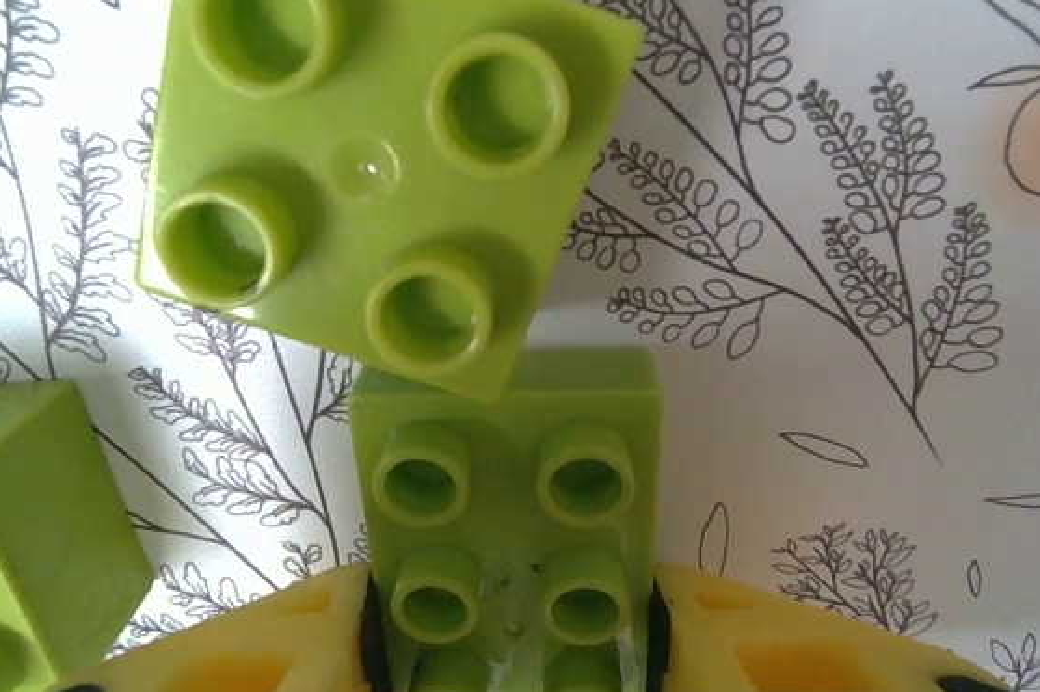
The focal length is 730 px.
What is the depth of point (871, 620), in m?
0.093
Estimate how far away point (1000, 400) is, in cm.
8.0
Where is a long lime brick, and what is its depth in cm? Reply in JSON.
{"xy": [510, 566], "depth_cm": 8.1}
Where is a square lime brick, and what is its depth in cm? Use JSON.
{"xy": [380, 157], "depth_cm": 5.3}
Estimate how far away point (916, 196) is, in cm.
7.1
